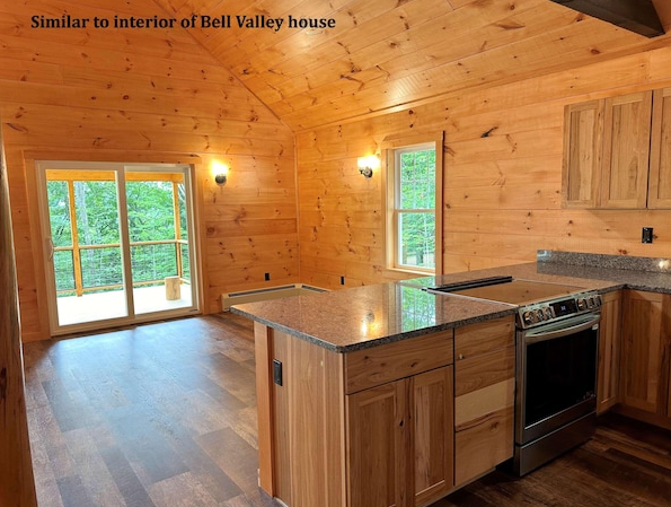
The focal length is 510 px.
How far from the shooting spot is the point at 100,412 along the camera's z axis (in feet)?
11.4

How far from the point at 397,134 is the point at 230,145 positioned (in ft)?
7.38

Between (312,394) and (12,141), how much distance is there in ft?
15.6

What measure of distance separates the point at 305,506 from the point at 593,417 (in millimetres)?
1791

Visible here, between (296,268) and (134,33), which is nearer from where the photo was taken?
(134,33)

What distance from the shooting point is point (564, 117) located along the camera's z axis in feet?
11.6

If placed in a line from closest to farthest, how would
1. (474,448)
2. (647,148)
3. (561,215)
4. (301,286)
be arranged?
(474,448) < (647,148) < (561,215) < (301,286)

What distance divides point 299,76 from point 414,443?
441 centimetres

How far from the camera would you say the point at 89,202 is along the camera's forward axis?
570 cm

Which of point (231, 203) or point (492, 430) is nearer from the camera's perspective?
point (492, 430)

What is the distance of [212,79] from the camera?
6207 millimetres

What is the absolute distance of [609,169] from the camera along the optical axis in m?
3.27

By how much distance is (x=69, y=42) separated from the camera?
539cm

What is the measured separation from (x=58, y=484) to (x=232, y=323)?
3357 millimetres

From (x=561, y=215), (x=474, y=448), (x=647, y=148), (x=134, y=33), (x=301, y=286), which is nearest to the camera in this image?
(x=474, y=448)

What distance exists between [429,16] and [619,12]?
137 cm

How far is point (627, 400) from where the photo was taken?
3060 millimetres

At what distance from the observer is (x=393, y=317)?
2.22m

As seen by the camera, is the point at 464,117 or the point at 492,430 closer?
the point at 492,430

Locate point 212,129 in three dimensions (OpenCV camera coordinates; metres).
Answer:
(-1.51, -1.52, 6.30)

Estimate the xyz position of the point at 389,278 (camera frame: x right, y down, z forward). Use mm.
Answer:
(614, 282, 5747)

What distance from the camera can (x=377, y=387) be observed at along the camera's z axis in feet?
6.41

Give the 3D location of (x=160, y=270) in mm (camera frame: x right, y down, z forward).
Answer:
(-2163, 211, 6341)
